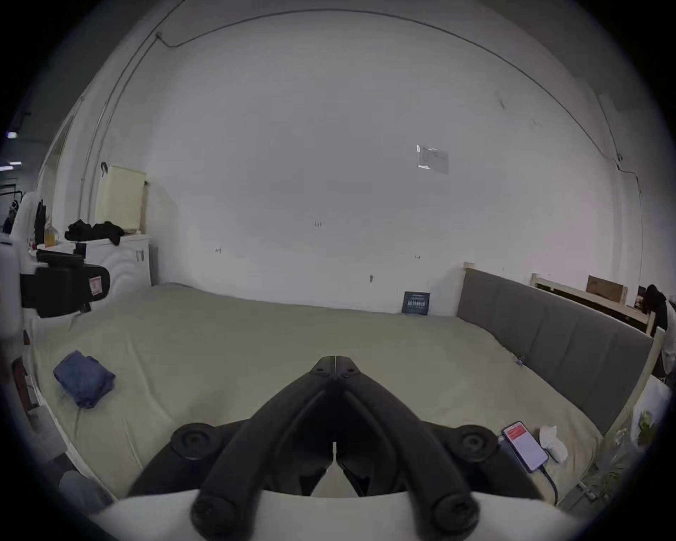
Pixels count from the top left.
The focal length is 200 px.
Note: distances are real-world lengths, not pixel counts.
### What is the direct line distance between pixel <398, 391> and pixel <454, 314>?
About 92.8 centimeters, straight-line.

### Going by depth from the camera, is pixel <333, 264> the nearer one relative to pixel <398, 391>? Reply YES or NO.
NO

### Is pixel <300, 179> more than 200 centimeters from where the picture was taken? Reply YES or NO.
NO

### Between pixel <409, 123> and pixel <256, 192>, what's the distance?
Just about 108.7 centimeters.

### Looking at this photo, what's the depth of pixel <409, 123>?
It's roughly 103.7 centimeters from the lens.

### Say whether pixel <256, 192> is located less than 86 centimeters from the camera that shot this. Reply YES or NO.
NO

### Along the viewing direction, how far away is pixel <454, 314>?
Depth: 118.2 centimeters.

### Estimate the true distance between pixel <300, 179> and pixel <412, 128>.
About 80.7 centimeters apart.

